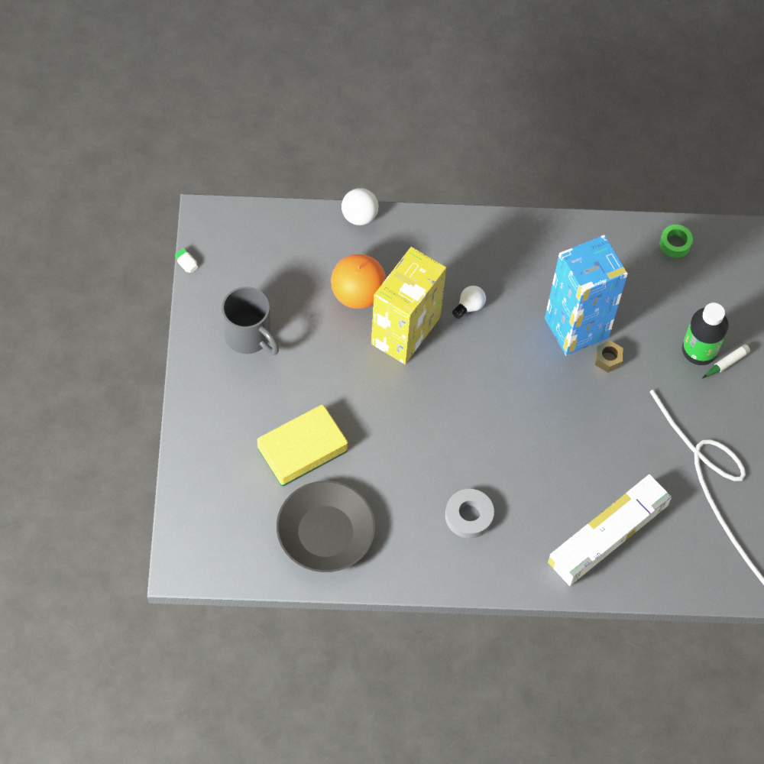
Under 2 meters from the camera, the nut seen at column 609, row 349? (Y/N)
N
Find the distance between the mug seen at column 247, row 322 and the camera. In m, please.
Approximately 2.93 meters
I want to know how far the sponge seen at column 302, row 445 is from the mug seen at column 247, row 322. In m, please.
Approximately 0.24 meters
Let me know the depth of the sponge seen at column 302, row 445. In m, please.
Approximately 2.81 meters
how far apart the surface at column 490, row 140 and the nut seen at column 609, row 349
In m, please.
Approximately 1.39 meters
